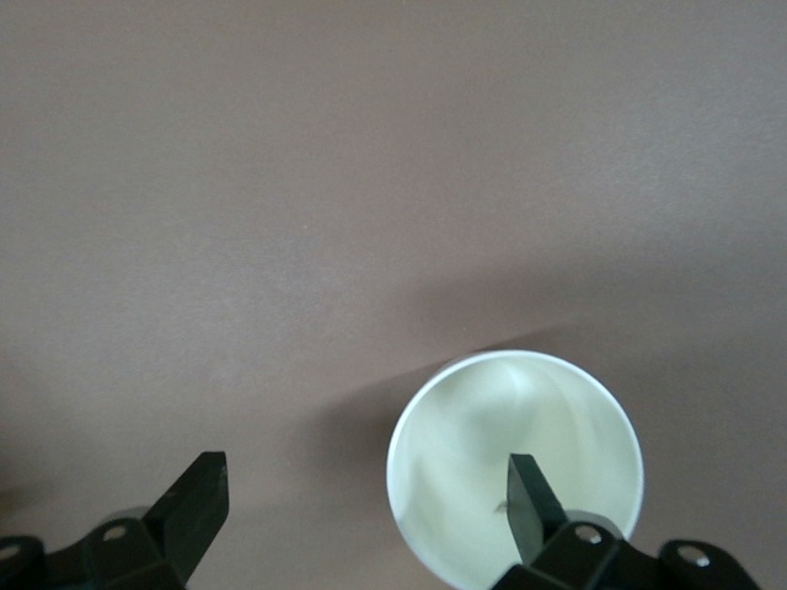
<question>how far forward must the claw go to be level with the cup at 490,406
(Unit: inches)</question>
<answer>2.3 inches</answer>
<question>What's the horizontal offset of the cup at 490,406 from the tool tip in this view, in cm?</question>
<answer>5.3 centimetres right</answer>
